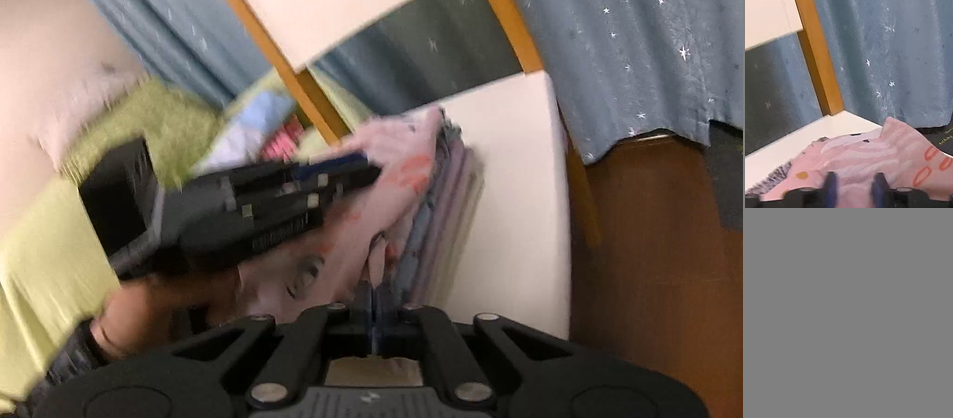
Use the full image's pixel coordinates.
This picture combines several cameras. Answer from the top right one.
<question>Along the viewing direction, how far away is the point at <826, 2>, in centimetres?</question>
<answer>~65 centimetres</answer>
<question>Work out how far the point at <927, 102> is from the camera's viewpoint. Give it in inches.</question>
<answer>~35 inches</answer>
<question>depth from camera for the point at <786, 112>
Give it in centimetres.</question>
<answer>~65 centimetres</answer>
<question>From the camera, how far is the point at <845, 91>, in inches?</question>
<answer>~31 inches</answer>
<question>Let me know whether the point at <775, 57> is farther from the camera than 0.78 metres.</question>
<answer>No</answer>
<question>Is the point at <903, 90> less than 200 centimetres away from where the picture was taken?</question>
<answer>Yes</answer>
